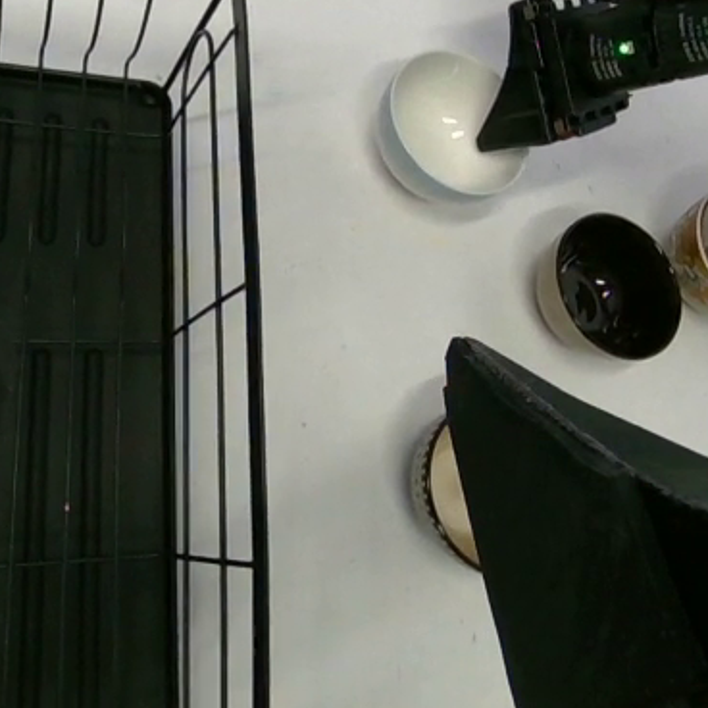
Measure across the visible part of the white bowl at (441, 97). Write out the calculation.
Physical size ≈ 11.4 cm
Edge pixels: (418, 56), (470, 197)
Apparent size = √((470 - 418)² + (197 - 56)²) = 150 px
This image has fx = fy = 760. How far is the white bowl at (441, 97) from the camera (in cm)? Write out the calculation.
Depth = focal length · physical size / apparent size = 760 · 11.4 / 150 = 57.8 cm
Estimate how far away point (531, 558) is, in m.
0.104
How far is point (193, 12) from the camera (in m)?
0.586
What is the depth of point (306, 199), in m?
0.563
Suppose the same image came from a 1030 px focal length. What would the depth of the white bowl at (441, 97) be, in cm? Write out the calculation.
Depth = focal length · physical size / apparent size = 1030 · 11.4 / 150 = 78.3 cm
